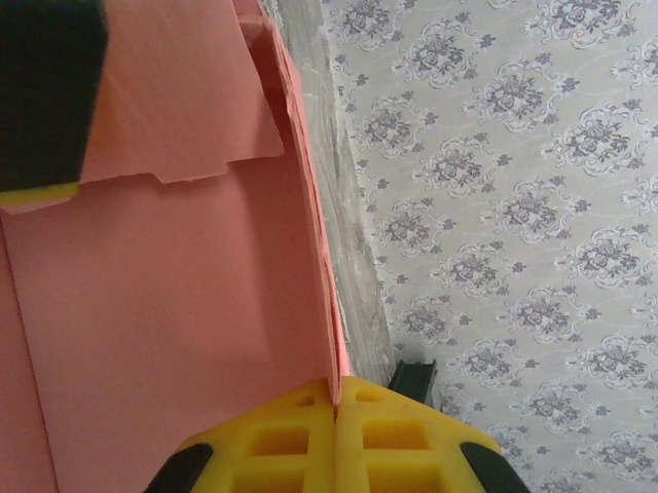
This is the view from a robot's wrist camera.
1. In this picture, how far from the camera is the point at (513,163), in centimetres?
40.6
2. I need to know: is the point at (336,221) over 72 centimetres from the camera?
No.
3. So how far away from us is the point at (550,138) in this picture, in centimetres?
38.8
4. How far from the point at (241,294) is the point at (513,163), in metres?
0.378
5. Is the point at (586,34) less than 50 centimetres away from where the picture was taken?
Yes.
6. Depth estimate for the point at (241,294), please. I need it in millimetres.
107
